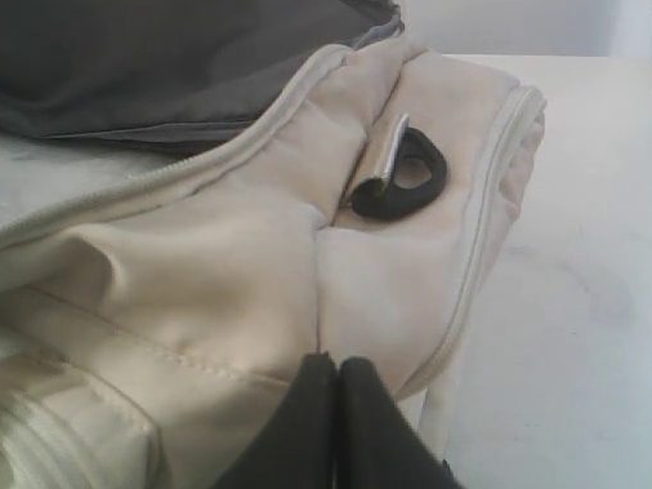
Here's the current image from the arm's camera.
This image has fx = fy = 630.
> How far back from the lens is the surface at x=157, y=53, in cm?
~43.9 cm
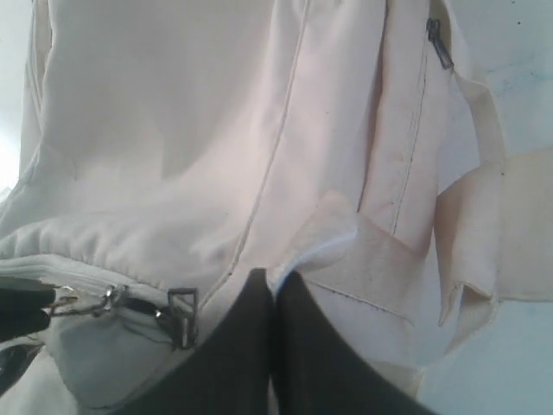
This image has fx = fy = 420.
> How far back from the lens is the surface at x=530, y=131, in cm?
~32.0 cm
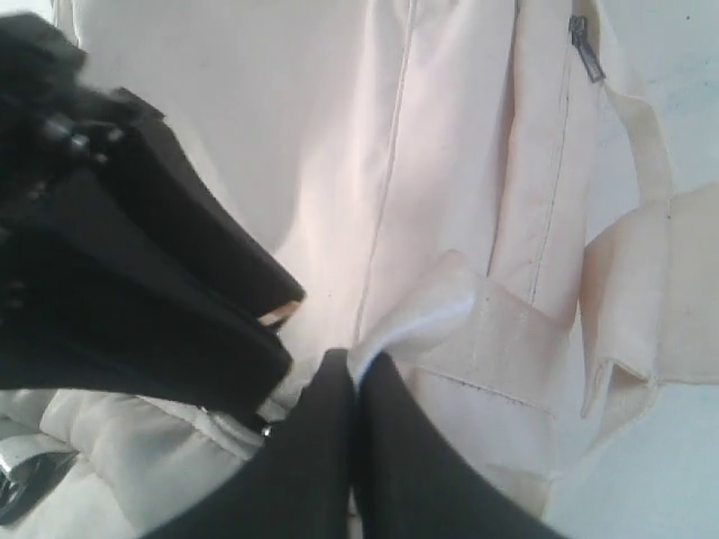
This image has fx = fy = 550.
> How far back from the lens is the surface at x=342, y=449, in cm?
~8.1 cm
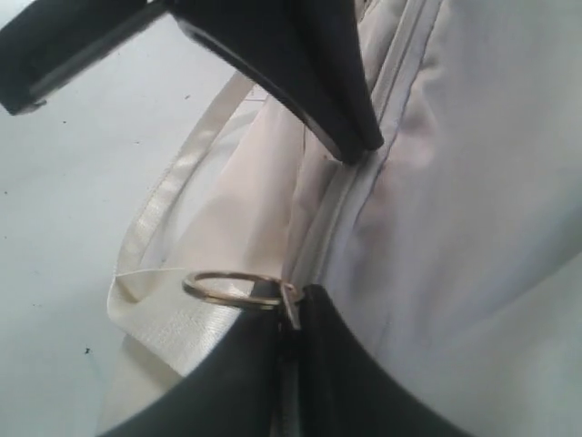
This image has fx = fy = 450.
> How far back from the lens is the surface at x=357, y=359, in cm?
~8.2 cm
